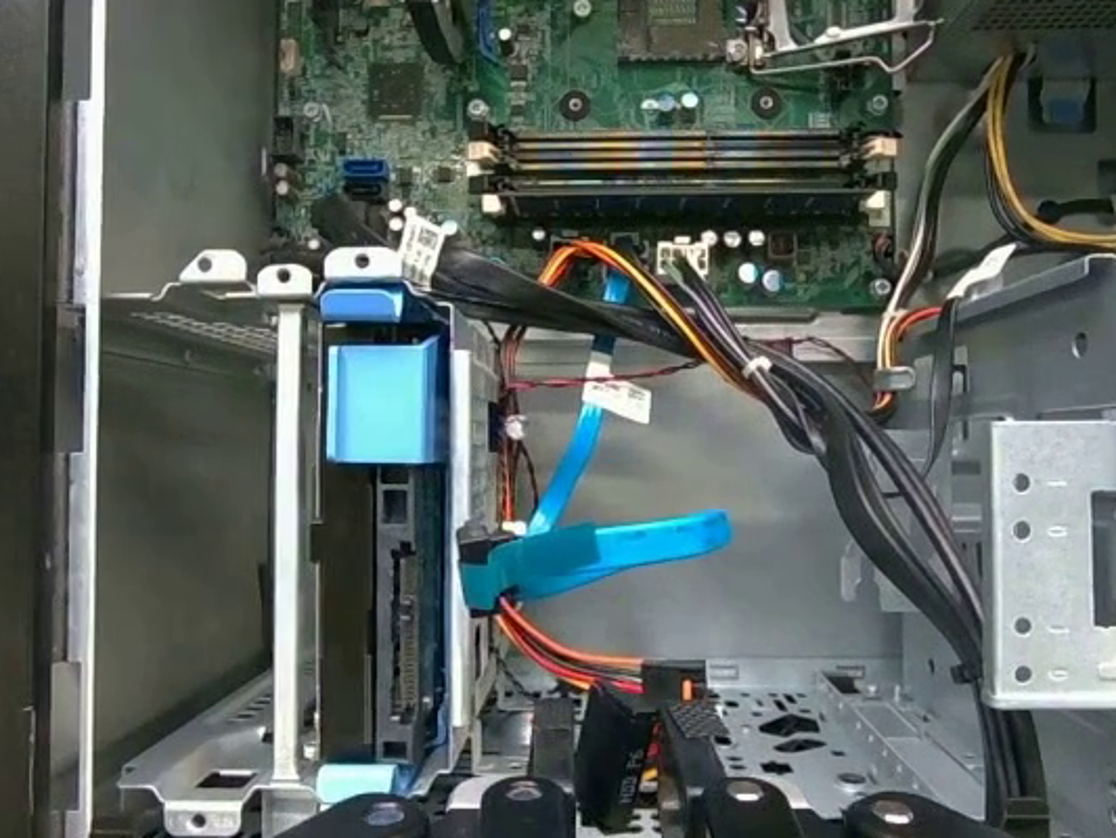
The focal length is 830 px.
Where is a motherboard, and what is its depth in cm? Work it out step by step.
Position in the image: (526, 78)
Edge pixels: (279, 109), (895, 109)
Size in pixels = 895 - 279 = 616 px
Physical size ≈ 24.2 cm
Distance = focal length × physical size / size in pixels = 830 × 24.2 / 616 = 32.6 cm
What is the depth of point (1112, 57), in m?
0.311
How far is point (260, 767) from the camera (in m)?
0.203
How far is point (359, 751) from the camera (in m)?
0.186
